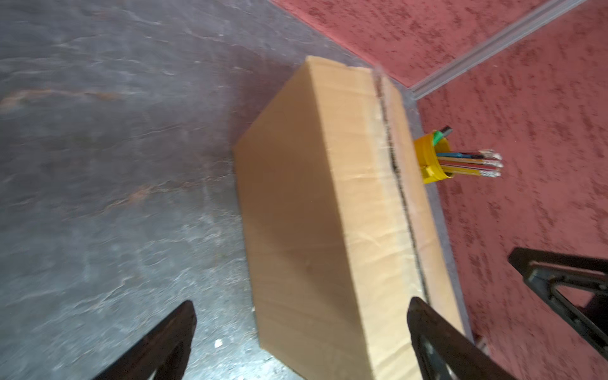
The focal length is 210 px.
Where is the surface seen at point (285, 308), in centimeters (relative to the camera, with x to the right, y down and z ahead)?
(-1.5, 10.3, 19.6)

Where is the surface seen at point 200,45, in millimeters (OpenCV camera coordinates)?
(-137, -181, 289)

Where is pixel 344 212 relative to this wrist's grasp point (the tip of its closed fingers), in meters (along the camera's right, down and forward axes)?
(0.029, -0.036, 0.045)

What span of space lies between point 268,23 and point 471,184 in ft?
2.176

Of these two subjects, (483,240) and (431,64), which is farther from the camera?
(431,64)

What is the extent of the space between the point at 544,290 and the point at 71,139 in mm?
394

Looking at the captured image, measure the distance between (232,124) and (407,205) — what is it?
233 millimetres

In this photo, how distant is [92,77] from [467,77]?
33.65 inches

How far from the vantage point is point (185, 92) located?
262mm

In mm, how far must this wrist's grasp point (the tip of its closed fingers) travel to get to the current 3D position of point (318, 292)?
67

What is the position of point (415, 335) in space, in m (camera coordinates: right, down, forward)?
(0.048, 0.057, 0.089)

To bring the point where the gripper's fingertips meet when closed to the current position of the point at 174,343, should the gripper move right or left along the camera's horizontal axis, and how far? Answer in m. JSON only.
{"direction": "left", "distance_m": 0.046}

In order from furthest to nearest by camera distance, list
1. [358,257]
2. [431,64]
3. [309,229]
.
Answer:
[431,64], [309,229], [358,257]

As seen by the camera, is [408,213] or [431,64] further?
[431,64]

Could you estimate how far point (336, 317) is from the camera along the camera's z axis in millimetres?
144

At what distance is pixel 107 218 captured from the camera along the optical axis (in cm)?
19.3

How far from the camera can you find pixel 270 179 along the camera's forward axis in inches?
8.12

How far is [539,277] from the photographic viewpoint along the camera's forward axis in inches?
5.94

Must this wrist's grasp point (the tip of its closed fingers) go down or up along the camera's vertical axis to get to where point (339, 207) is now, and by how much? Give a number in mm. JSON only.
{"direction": "up", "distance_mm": 40}

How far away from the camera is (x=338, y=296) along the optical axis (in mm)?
141

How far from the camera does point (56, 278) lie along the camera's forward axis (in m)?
0.167

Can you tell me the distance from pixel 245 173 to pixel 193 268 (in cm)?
11.0

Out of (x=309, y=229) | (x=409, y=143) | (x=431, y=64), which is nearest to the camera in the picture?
(x=309, y=229)

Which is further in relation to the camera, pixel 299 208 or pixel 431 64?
pixel 431 64

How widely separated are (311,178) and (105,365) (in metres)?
0.217

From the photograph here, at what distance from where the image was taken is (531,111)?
0.534 metres

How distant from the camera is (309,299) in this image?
6.52 inches
